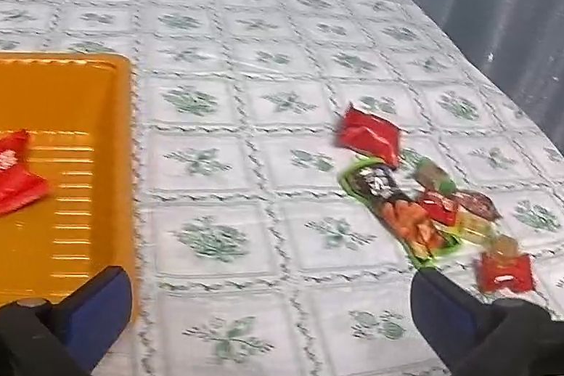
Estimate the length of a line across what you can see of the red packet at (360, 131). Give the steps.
Physical span ≈ 6.2 cm
Endpoints: (339, 123), (400, 147)
Apparent span = √((400 − 339)² + (147 − 123)²) = 66 px
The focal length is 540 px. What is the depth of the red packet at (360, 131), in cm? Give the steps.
Distance = focal length × physical span / apparent span = 540 × 6.2 / 66 = 50.7 cm
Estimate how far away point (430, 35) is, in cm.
75.4
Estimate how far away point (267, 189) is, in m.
0.448
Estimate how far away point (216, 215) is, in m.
0.413
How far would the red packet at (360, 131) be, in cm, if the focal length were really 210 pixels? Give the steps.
Distance = focal length × physical span / apparent span = 210 × 6.2 / 66 = 19.7 cm
